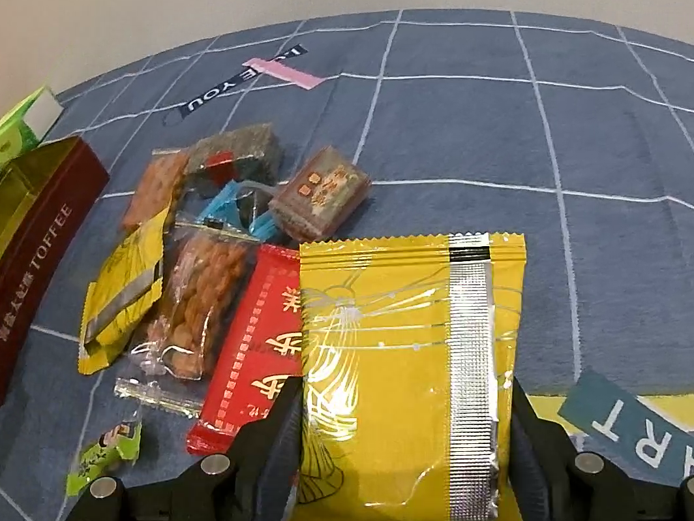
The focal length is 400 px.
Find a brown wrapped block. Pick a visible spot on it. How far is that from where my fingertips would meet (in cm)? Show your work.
Where the fingertips would meet: at (403, 393), depth ≈ 12.9 cm
Brown wrapped block: at (322, 192), depth ≈ 19.8 cm
Forward = object depth − fingertip depth = 19.8 − 12.9 = 6.9 cm
Right of the fingertips ≈ -4.1 cm
Down from the fingertips ≈ -8.2 cm
Straight-line distance = √(forward² + right² + down²) = √(6.9² + (-4.1)² + (-8.2)²) = 11.5 cm
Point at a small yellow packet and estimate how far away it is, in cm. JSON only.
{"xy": [123, 290], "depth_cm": 17.6}
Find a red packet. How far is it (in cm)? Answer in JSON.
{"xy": [250, 355], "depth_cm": 16.5}
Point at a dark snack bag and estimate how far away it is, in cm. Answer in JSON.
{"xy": [237, 153], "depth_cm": 22.6}
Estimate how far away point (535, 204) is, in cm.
21.5
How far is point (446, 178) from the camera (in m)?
0.23
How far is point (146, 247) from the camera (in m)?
0.18
